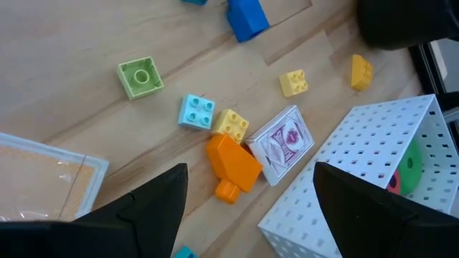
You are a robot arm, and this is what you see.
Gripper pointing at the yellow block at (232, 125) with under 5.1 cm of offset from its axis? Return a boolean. True
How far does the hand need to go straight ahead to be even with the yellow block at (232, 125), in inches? Approx. 6 in.
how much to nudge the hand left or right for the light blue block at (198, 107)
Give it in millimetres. 46 mm to the left.
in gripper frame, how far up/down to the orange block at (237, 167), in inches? 3 in down.
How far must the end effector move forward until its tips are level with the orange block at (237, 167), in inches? Approx. 5 in.
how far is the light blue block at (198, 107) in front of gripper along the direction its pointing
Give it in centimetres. Approx. 15 cm.
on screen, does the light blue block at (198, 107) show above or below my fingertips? Above.
